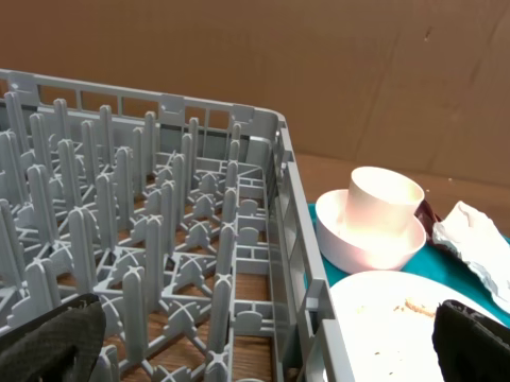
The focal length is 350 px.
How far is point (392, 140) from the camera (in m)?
0.610
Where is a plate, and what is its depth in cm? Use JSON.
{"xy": [387, 330], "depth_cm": 29.6}
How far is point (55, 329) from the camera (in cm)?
7.5
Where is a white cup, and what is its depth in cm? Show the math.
Pixel: (384, 201)
Edge pixels: (346, 198), (414, 211)
Size in the image = √((414 - 346)² + (211 - 198)²) = 69 px
Physical size ≈ 6.6 cm
Depth = focal length × physical size / size in the image = 350 × 6.6 / 69 = 33.5 cm
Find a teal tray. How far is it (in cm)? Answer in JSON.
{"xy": [429, 264], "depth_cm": 39.6}
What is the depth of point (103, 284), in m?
0.277
